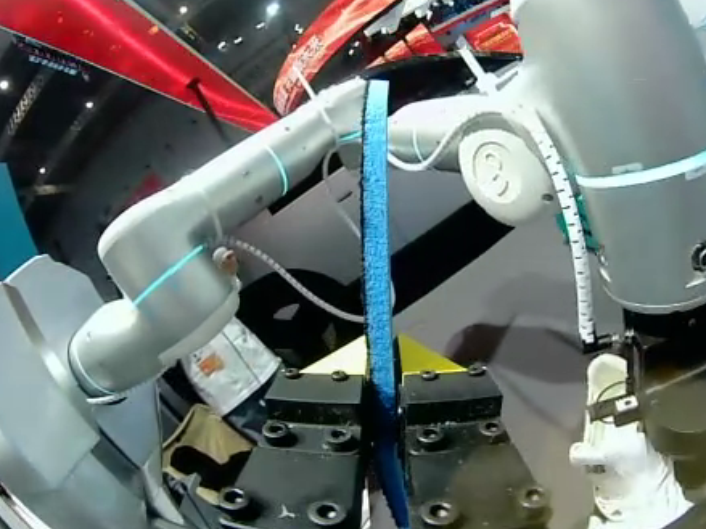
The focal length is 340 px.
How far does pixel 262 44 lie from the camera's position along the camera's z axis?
5.61 meters

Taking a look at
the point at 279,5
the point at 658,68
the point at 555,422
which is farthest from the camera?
the point at 279,5

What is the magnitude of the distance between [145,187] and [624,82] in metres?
7.05

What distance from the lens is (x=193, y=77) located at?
17.153 ft

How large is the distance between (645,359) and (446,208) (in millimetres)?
2618

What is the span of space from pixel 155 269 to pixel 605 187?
41.9cm

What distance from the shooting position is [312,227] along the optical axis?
265.9 centimetres

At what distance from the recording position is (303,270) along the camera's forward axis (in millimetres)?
2710

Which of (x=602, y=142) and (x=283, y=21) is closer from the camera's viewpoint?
(x=602, y=142)

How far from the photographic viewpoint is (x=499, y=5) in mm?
5240

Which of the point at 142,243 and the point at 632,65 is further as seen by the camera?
the point at 142,243

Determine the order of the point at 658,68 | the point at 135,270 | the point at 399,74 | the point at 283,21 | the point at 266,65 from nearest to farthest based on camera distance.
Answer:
1. the point at 658,68
2. the point at 135,270
3. the point at 399,74
4. the point at 283,21
5. the point at 266,65

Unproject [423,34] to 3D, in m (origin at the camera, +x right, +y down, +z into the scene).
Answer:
(1.323, -4.455, 5.452)

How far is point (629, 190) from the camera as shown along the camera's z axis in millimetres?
109

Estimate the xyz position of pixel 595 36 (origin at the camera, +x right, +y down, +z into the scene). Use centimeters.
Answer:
(9.7, -8.9, 8.7)

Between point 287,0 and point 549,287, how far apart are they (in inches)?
263.56

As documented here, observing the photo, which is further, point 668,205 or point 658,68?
point 668,205

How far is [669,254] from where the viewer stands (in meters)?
0.10

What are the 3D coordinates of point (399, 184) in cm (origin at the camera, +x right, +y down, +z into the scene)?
(36.1, -62.5, 258.8)

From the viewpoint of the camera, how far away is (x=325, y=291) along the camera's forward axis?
2.74m

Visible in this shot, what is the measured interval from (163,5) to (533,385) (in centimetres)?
615.1

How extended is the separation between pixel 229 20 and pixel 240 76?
4.278 ft

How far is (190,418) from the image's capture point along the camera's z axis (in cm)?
175.4
